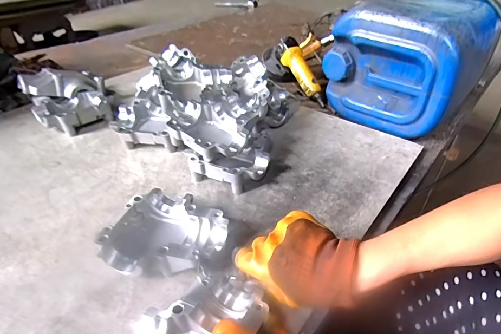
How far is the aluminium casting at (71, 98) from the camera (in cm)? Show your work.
Edge pixels: (23, 93), (112, 93)
Real span ≈ 19.3 cm
Span in pixels = 112 - 23 = 89 px
Focal length ≈ 330 px
Distance from the camera = focal length × real span / span in pixels = 330 × 19.3 / 89 = 71.6 cm
